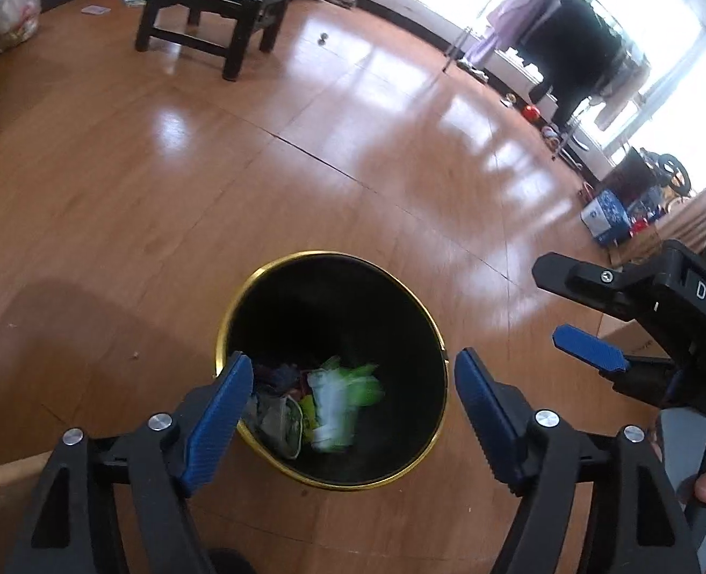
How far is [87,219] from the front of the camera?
18.69 inches

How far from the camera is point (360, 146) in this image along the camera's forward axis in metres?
0.950

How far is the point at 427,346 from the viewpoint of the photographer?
1.274 feet

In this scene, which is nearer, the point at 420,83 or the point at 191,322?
the point at 191,322

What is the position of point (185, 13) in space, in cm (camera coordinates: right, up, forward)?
(-74.5, 119.2, 93.9)

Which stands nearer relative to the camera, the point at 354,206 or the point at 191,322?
the point at 191,322

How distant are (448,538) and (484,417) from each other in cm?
65.3

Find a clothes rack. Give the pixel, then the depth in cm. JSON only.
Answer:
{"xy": [563, 39], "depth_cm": 136.2}

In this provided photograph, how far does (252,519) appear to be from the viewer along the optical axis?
1.318 ft

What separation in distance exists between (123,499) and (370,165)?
3.221ft

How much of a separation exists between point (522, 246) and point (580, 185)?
179.8cm

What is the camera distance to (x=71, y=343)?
0.382m

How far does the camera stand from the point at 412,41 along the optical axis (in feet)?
6.643

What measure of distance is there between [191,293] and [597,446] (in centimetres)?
57.7

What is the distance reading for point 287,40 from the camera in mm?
1152

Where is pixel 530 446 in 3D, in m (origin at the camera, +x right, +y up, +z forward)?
(0.047, -0.043, 0.072)

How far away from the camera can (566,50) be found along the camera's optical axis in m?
1.404

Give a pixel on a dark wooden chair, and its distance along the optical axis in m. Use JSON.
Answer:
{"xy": [209, 1], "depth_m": 0.642}

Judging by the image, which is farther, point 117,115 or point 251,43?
point 251,43
